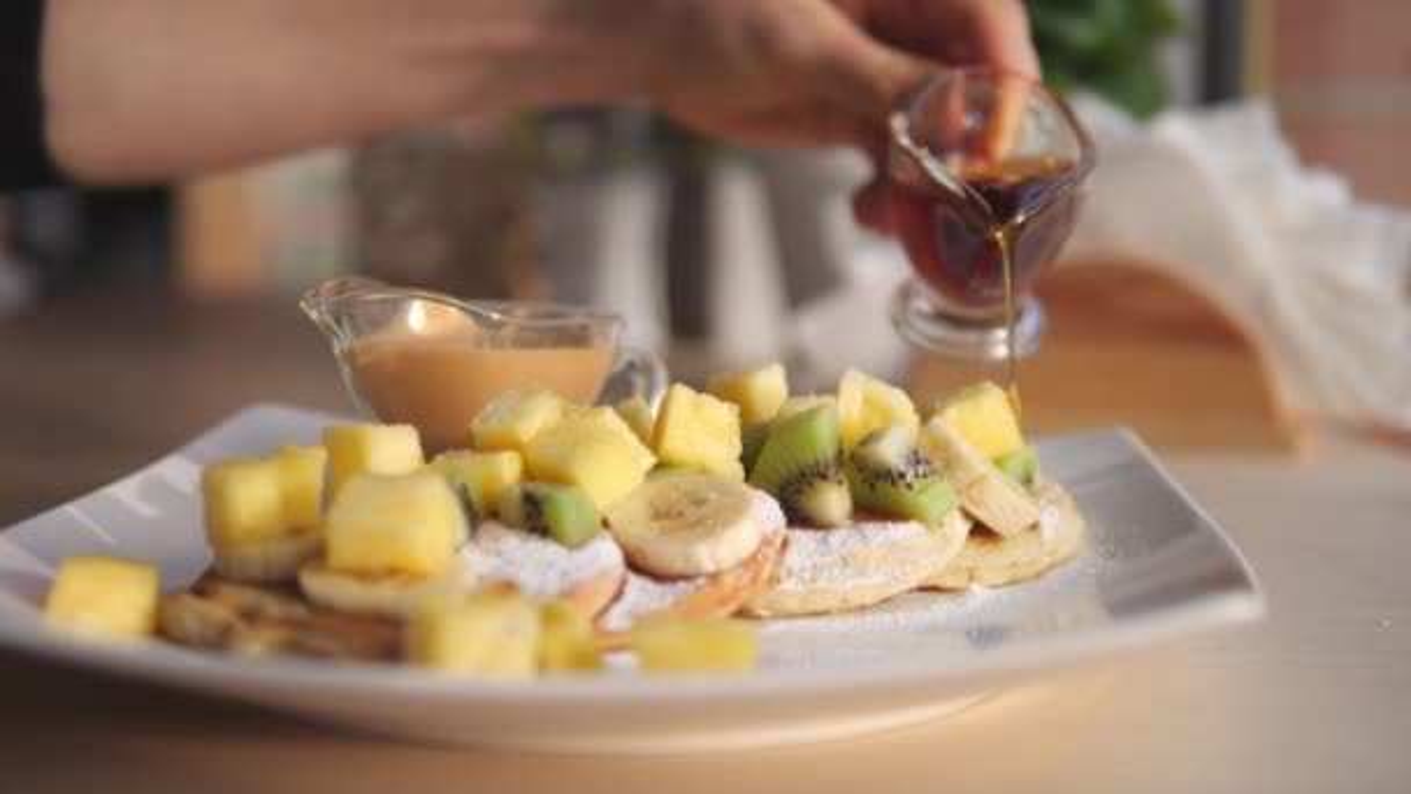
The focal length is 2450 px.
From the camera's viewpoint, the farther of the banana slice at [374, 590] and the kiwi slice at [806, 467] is the kiwi slice.
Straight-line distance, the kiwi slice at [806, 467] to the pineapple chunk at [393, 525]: 0.119 m.
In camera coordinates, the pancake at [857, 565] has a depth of 0.559 m.
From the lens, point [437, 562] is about 0.495 m away.
